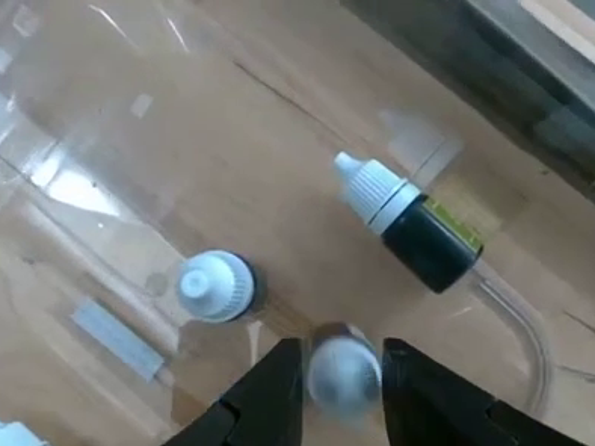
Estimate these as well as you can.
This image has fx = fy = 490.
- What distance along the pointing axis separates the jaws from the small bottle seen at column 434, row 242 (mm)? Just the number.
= 32
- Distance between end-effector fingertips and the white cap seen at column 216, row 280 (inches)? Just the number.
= 1.4
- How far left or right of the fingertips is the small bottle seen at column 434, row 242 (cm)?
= 2.6 right
